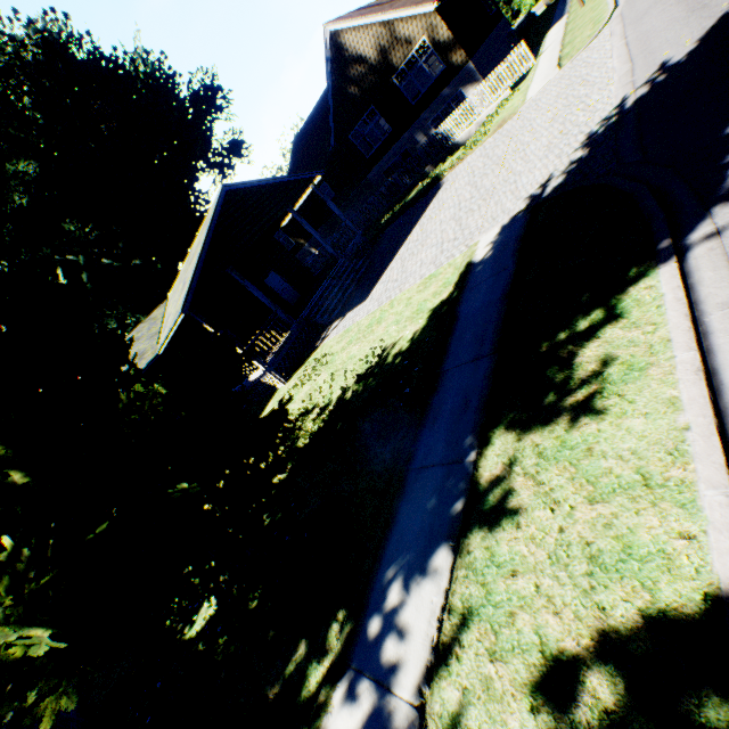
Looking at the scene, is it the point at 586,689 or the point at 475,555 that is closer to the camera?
the point at 586,689

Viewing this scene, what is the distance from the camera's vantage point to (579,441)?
11.1 ft

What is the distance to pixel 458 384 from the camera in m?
5.43

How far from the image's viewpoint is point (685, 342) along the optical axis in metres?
3.23

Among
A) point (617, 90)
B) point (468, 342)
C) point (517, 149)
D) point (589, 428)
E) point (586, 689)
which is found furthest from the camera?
point (517, 149)

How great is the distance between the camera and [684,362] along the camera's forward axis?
3.12 metres

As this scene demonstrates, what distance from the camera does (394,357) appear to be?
26.8 ft

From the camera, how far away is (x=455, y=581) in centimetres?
341

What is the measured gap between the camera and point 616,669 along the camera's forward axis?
223cm

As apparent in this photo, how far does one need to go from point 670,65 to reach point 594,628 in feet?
33.0

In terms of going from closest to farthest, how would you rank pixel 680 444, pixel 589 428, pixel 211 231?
pixel 680 444 < pixel 589 428 < pixel 211 231

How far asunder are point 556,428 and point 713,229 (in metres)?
2.81

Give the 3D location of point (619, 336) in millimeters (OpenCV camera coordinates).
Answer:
(2660, -292, 3809)

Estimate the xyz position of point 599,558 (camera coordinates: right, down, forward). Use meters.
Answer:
(1.72, 1.42, 2.66)

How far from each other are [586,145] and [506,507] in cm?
803

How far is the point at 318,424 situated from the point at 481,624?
6322 millimetres

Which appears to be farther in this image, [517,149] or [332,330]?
[332,330]

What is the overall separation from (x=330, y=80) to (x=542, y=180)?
23.5 meters

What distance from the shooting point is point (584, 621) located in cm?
249

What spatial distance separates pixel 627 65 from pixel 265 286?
1748 cm

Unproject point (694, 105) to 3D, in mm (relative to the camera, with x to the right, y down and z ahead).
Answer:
(5128, -4030, 5668)

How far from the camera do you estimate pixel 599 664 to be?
7.54 ft

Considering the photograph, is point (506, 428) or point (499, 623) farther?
point (506, 428)
